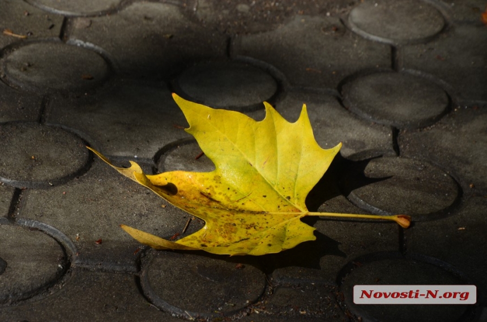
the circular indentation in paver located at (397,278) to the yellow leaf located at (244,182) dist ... 14.0 cm
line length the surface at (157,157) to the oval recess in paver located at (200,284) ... 15.3 cm
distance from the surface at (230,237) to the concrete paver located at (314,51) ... 34.9 cm
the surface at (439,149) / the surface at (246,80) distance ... 20.4 cm
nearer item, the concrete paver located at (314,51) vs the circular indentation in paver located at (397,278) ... The circular indentation in paver
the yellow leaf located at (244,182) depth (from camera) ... 71.1 cm
